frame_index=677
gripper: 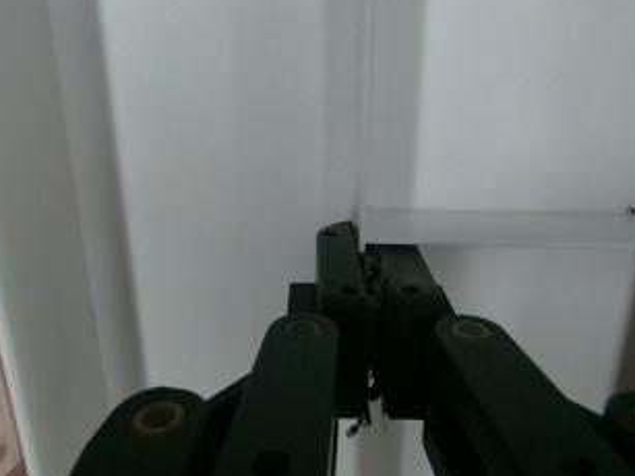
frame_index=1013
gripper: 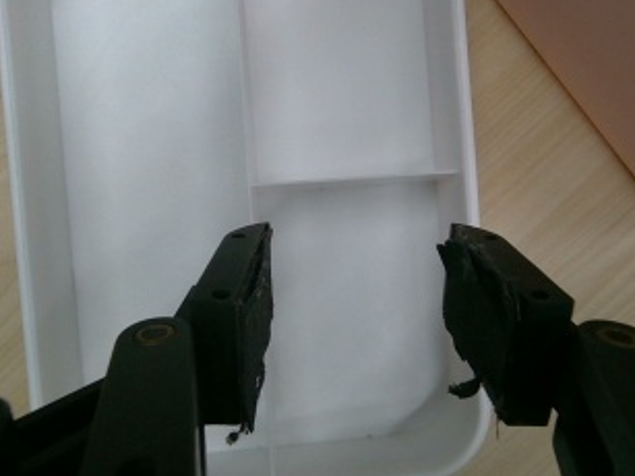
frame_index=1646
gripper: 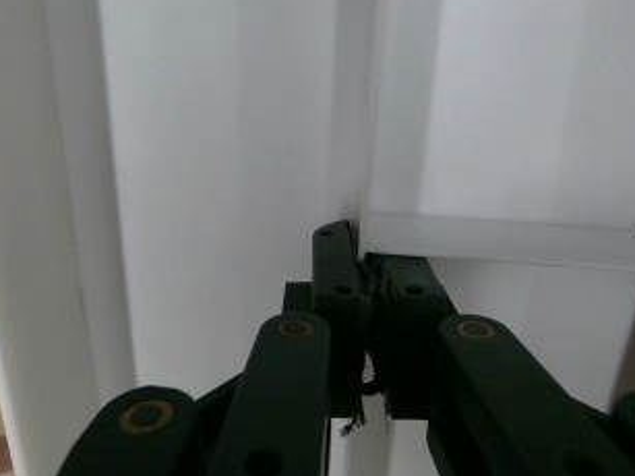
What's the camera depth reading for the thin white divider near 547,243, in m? 0.134 meters
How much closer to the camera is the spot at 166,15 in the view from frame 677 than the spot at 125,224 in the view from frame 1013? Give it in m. 0.037 meters
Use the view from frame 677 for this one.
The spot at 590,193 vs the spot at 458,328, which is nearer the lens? The spot at 458,328
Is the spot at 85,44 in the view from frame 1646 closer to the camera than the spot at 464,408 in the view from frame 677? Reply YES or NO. NO
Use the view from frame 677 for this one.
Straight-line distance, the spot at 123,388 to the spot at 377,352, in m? 0.150 meters
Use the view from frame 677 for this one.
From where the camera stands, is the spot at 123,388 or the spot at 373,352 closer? The spot at 373,352
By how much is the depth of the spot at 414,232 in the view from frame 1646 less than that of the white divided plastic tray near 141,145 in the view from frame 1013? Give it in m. 0.043 meters
